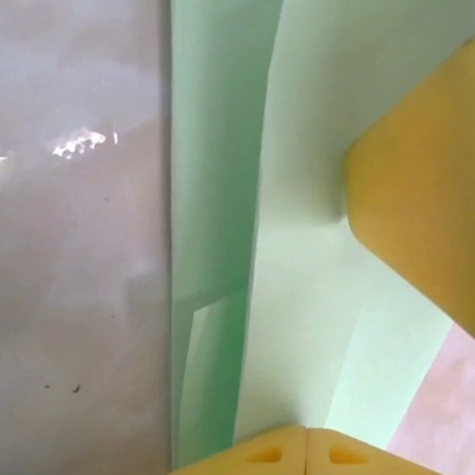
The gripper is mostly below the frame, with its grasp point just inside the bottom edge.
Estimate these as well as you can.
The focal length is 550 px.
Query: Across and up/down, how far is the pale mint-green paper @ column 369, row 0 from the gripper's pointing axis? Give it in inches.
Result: Move the gripper 0.5 inches to the right and 2.7 inches up.
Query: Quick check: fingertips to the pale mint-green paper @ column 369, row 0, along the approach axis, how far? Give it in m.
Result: Something like 0.053 metres.
